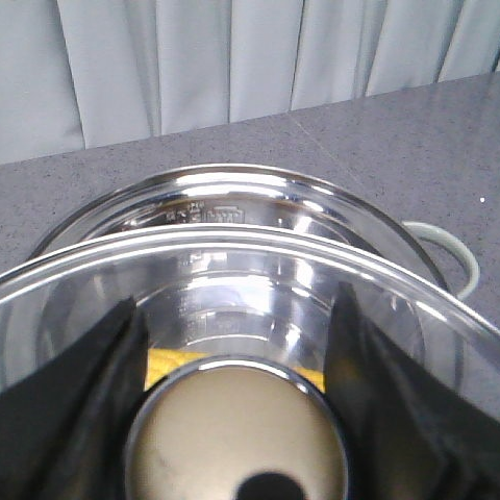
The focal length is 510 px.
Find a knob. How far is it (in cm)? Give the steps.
Location: (238, 439)
Edge pixels: (130, 428), (341, 428)
Apparent size = 341 - 130 = 211 px
Physical size ≈ 4.0 cm
Distance = focal length * physical size / apparent size = 510 * 4.0 / 211 = 9.7 cm
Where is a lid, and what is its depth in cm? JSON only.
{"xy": [227, 314], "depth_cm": 20.6}
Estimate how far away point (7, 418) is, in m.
0.075
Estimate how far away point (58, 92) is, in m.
0.562
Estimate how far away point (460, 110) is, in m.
0.735
